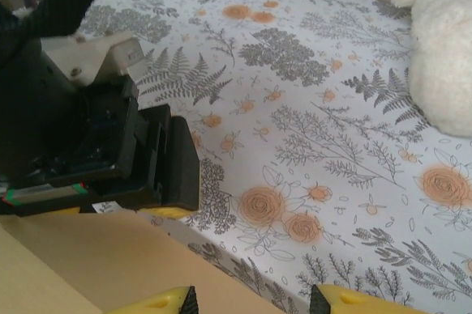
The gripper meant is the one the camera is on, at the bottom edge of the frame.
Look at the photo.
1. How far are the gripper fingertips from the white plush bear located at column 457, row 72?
286 mm
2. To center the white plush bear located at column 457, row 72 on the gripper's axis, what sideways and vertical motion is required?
182 mm to the right / 41 mm up
